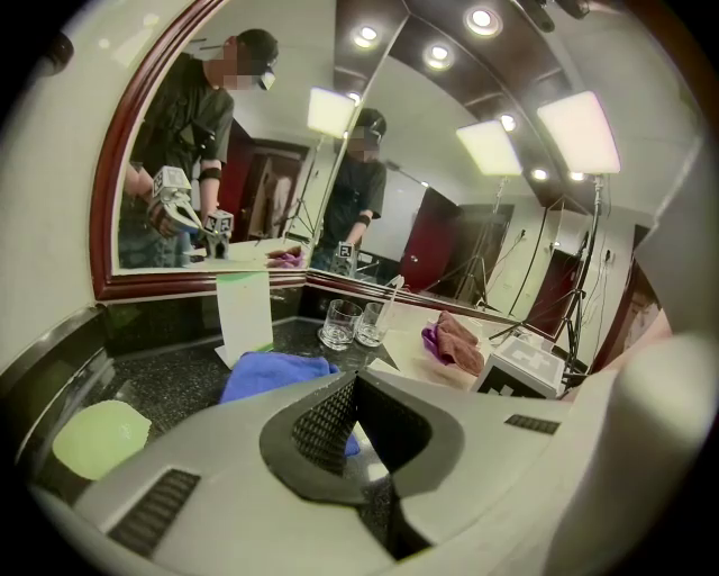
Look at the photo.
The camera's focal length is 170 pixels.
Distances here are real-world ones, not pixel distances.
Straight-line distance, point [212, 307] to point [267, 363]: 14.1 cm.
Out of point [219, 307] and point [212, 307], the one further from the camera is point [212, 307].
For point [267, 363] versus point [343, 353], the deeper object is point [343, 353].
